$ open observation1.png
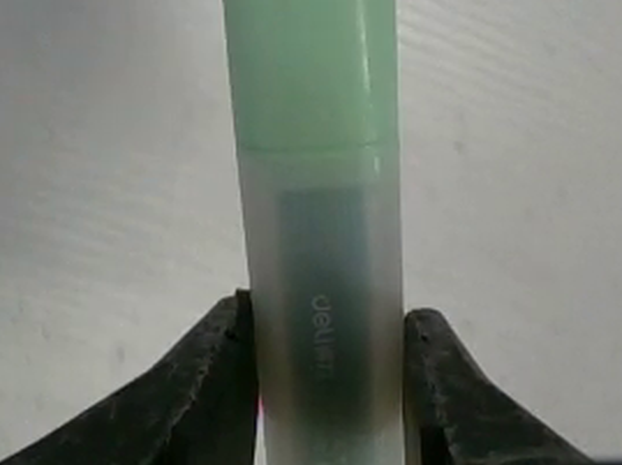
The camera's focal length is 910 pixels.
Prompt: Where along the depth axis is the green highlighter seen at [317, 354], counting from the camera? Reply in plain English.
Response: Somewhere near 0.134 meters.

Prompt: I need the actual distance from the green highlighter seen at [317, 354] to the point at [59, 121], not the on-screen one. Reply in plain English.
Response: Estimated: 0.128 meters.

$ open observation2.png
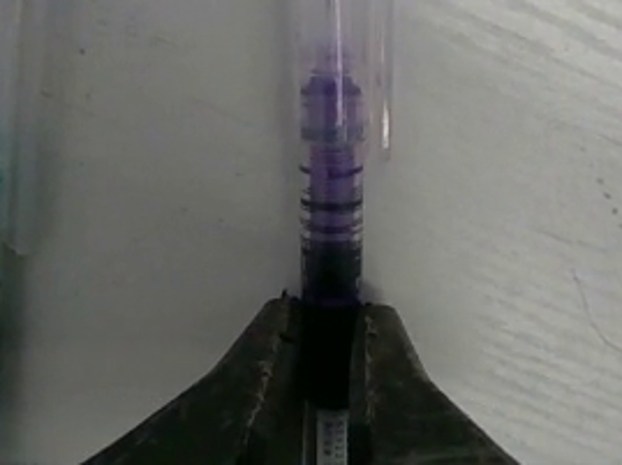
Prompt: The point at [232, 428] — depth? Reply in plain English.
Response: The point at [232, 428] sits about 0.093 meters away.

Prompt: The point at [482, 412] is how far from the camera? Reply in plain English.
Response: About 0.156 meters from the camera.

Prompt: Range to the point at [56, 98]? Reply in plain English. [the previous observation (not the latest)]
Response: Roughly 0.232 meters.

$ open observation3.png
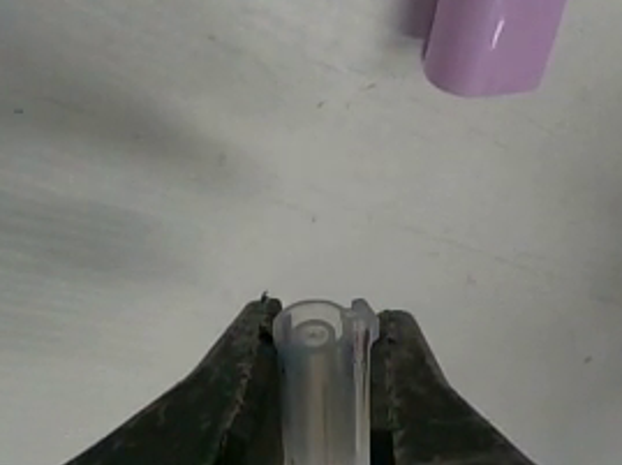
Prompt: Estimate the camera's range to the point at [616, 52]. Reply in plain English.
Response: About 0.196 meters.

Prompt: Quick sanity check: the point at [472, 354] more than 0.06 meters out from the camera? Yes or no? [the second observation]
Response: Yes

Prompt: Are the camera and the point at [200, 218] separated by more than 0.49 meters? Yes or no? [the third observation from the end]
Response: No

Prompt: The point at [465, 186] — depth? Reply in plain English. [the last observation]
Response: Estimated at 0.207 meters.

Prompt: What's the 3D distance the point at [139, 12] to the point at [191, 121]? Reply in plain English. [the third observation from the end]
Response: Around 0.031 meters, point to point.

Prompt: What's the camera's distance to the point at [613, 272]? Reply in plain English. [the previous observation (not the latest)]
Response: It's 0.148 meters away.

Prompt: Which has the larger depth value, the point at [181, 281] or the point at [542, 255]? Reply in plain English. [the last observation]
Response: The point at [542, 255], by depth.

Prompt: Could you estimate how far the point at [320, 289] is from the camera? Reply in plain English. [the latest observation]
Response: Around 0.213 meters.

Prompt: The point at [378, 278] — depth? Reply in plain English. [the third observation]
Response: That's 0.217 meters.

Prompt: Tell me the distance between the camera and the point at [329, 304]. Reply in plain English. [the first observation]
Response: Maybe 0.131 meters.

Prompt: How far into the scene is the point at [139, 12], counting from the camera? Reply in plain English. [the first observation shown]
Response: Close to 0.230 meters.

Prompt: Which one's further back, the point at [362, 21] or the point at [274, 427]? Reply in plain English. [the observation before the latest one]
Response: The point at [362, 21], I'd say.

